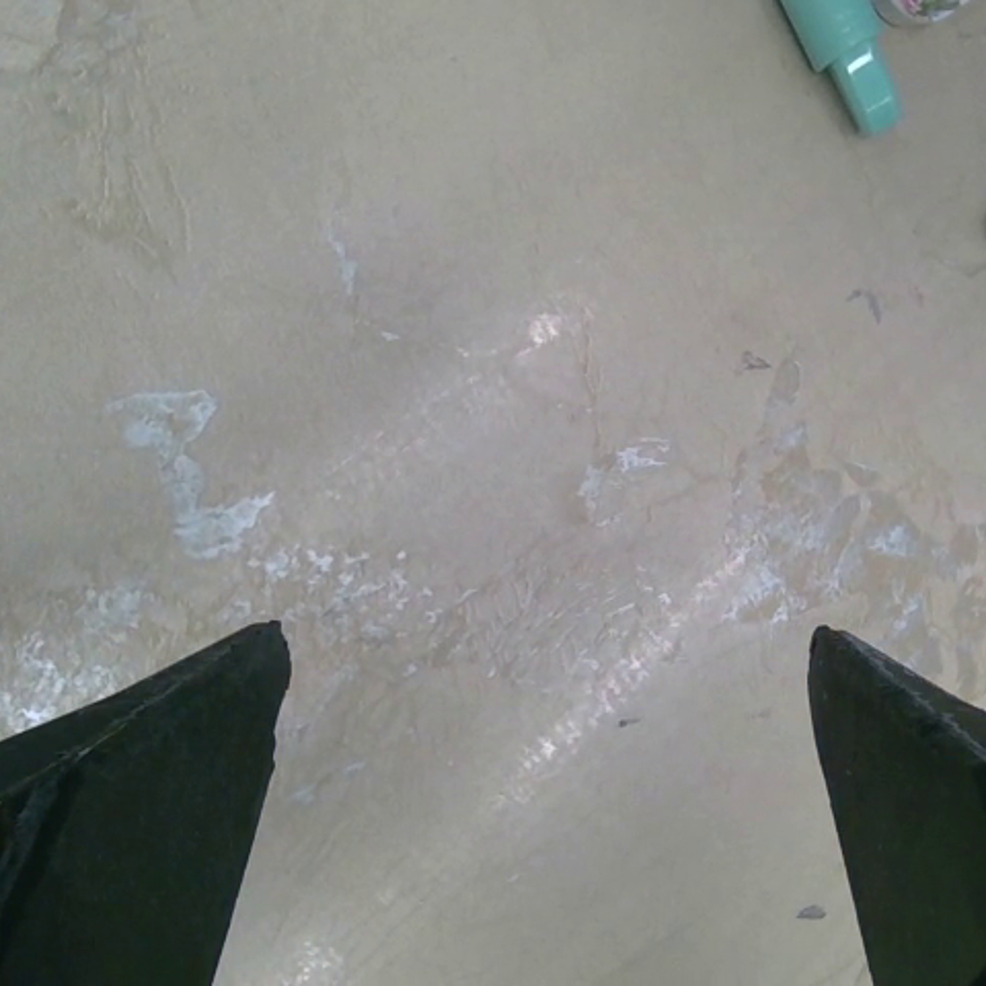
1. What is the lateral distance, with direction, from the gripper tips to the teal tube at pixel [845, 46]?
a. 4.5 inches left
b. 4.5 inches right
b
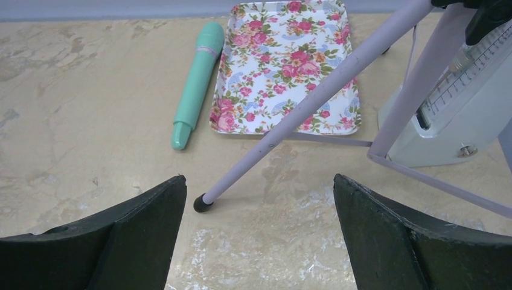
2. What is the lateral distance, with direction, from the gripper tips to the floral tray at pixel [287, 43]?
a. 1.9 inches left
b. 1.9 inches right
b
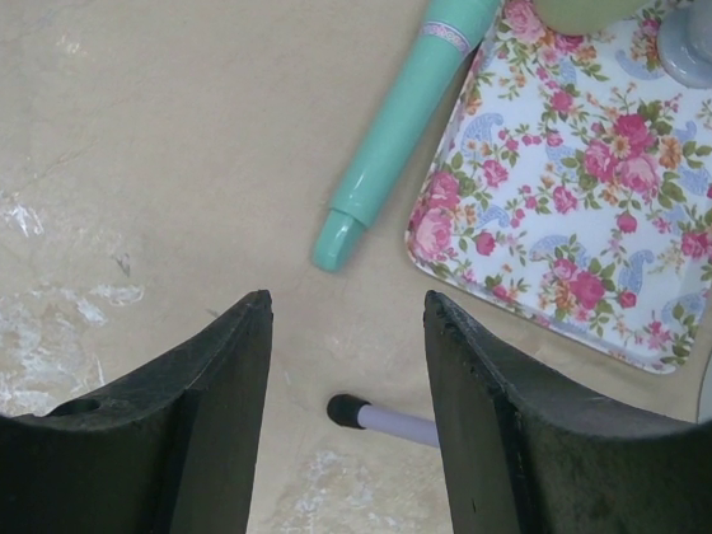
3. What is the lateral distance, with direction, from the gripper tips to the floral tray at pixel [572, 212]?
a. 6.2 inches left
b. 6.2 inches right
b
